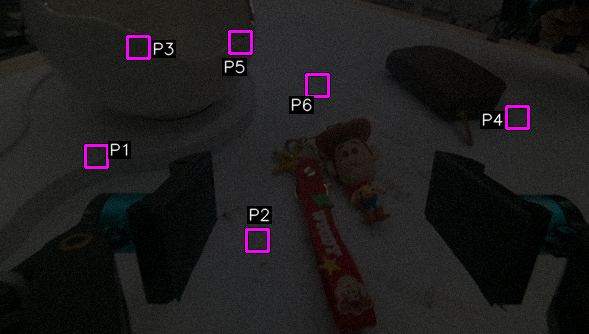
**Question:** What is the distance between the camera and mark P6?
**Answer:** 11.9 inches

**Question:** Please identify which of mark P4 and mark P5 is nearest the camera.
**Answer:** Mark P5

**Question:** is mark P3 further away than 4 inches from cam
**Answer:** Yes

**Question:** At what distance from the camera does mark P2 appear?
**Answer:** 6.6 inches

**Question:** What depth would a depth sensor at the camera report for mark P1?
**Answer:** 7.2 inches

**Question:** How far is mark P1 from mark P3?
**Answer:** 3.0 inches

